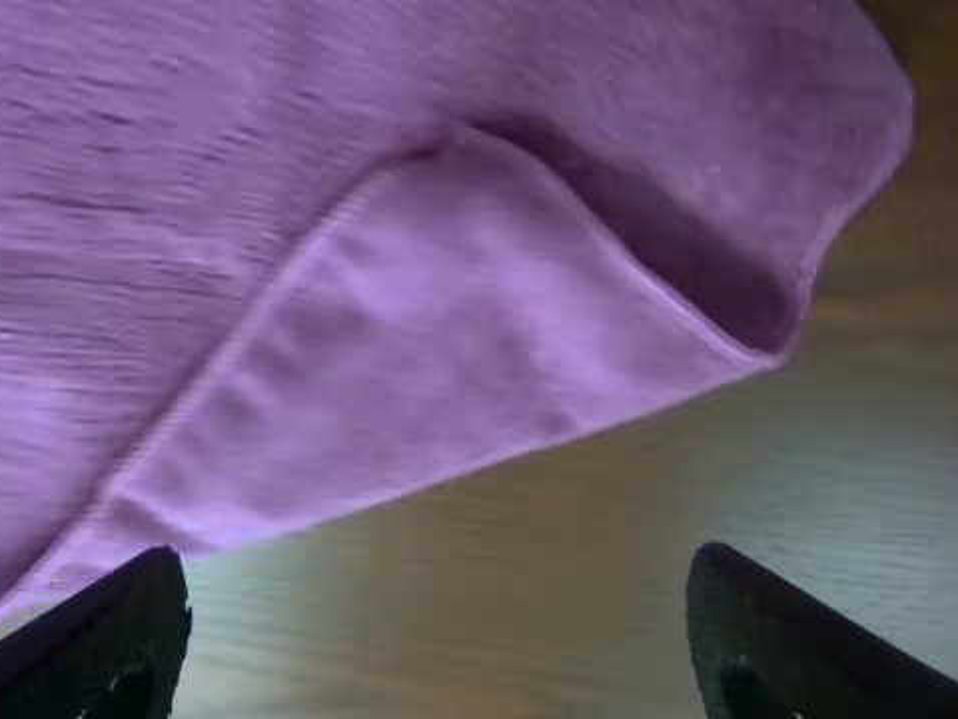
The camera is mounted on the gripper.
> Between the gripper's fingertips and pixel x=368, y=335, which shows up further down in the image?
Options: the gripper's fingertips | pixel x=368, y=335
the gripper's fingertips
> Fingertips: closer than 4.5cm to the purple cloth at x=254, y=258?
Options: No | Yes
No
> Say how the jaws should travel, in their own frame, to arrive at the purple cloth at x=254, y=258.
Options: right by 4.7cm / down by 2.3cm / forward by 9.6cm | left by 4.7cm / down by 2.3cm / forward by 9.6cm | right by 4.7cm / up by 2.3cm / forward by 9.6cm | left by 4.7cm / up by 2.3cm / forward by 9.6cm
left by 4.7cm / up by 2.3cm / forward by 9.6cm
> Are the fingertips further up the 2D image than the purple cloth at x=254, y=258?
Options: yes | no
no
